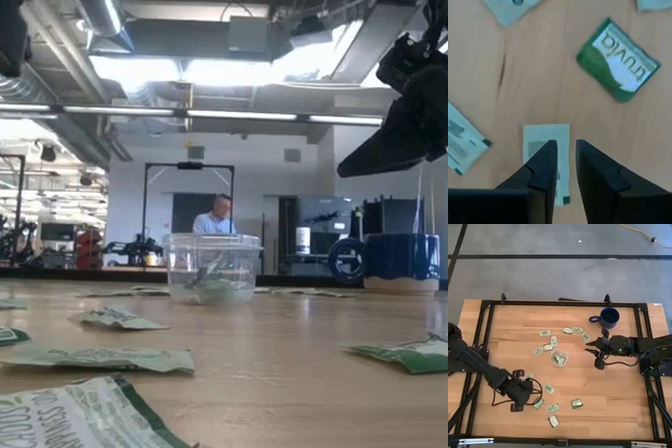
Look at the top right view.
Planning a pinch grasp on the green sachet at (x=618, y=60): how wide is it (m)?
0.052 m or so.
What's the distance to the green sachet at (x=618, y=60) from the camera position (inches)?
About 5.7 in from the camera.
